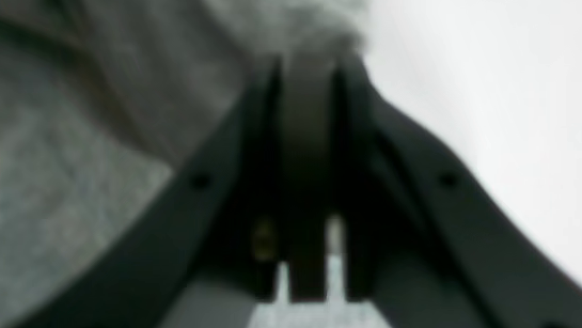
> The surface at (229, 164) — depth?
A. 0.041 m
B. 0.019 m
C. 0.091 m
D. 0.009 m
C.
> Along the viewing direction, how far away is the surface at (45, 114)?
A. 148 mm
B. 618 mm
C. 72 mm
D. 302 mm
A.
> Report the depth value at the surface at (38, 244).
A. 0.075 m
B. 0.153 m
B.
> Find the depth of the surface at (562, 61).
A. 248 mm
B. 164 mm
A.
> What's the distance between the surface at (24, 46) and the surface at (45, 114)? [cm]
1.7 cm
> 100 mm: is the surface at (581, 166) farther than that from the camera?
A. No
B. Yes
B.
